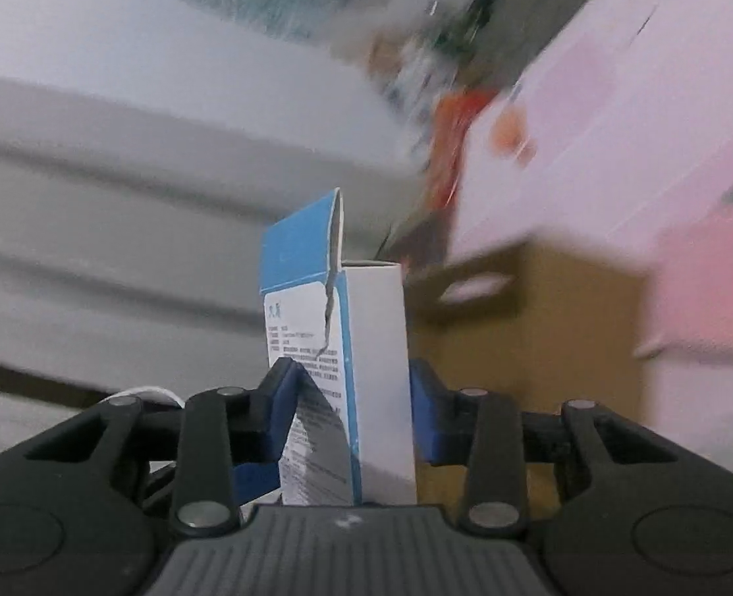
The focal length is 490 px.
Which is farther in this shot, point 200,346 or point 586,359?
point 200,346

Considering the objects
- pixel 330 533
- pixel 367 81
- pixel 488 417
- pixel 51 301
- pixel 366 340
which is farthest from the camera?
pixel 367 81

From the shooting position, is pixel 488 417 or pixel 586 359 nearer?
pixel 488 417

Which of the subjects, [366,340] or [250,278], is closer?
[366,340]

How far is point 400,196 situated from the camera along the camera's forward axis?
1.742 m

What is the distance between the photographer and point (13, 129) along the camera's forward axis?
55.90 inches

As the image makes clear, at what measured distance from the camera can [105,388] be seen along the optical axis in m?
1.465

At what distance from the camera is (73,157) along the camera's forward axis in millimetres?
1538

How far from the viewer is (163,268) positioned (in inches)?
64.31

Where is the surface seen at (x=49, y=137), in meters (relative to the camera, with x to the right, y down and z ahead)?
(-1.168, -0.583, 1.473)

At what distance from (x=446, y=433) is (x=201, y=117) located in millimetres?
1670

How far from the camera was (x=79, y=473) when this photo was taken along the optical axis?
0.062 metres

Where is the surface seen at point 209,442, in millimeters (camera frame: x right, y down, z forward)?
(-26, 24, 76)

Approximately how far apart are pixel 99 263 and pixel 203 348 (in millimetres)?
480

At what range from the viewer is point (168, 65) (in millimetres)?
1536

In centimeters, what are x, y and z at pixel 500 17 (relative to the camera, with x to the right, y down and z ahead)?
(41.2, -84.3, 128.1)

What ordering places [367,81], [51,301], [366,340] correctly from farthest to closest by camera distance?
[367,81]
[51,301]
[366,340]

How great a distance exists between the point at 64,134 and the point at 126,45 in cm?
40.0

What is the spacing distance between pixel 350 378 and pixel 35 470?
0.075 meters

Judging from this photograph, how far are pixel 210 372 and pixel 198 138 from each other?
80.4 centimetres

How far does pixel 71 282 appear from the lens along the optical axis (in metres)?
1.491

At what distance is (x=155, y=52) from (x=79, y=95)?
339 millimetres

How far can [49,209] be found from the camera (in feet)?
4.927
